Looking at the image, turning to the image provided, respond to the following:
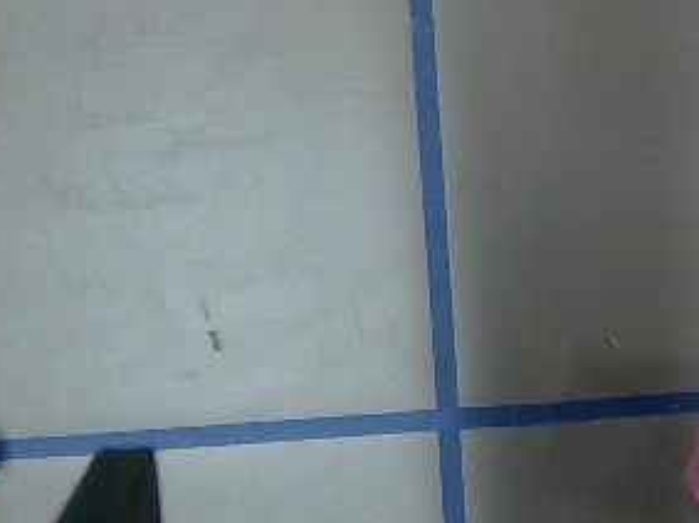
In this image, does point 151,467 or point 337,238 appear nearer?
point 151,467

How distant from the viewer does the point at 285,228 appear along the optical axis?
0.508 m

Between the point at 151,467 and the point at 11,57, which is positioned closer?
the point at 151,467

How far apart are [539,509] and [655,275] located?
0.120 m

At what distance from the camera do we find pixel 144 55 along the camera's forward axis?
49.5 centimetres

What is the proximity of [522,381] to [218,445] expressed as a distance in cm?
14.0

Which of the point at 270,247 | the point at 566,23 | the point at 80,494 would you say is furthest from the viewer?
the point at 270,247

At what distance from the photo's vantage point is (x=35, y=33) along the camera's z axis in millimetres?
496

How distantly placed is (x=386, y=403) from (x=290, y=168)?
0.114 m

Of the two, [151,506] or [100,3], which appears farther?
[100,3]

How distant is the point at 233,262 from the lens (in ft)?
1.683

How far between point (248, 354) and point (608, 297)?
0.530 ft

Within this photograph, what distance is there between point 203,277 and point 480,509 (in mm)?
163

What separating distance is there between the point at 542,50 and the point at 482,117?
38 mm

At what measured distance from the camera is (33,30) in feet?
1.627

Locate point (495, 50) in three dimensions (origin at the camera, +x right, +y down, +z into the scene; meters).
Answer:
(0.062, -0.090, 0.484)

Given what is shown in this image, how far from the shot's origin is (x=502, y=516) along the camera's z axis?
53.0 cm

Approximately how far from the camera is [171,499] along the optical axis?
53.9cm

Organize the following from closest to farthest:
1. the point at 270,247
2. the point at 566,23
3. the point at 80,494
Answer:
1. the point at 80,494
2. the point at 566,23
3. the point at 270,247

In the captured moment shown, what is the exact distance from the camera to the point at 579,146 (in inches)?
19.33

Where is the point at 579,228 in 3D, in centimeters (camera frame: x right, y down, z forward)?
(10.0, -1.4, 49.9)

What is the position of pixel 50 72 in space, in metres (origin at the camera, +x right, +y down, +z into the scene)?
(-0.128, -0.081, 0.499)

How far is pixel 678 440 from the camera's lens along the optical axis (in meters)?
0.517
